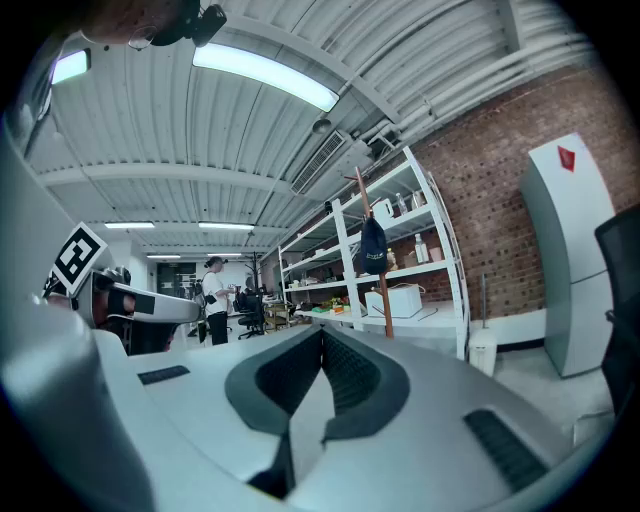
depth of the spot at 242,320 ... 10 ft.
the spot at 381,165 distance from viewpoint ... 6 ft.
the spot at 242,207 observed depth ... 10 ft.
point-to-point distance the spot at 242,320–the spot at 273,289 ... 8 ft.
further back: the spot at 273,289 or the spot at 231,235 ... The spot at 273,289.
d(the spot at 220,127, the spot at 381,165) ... 7 ft.
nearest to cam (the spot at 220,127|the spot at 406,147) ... The spot at 406,147.
